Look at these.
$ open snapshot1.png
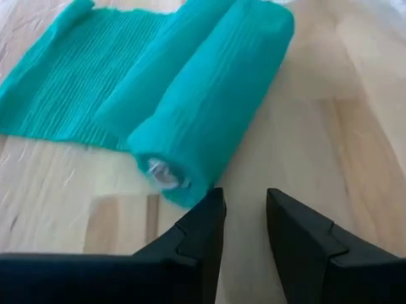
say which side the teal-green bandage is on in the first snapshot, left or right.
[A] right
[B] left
[B] left
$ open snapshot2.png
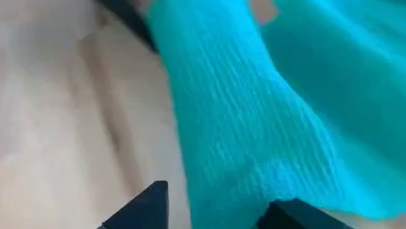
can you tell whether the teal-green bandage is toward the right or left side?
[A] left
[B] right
[B] right
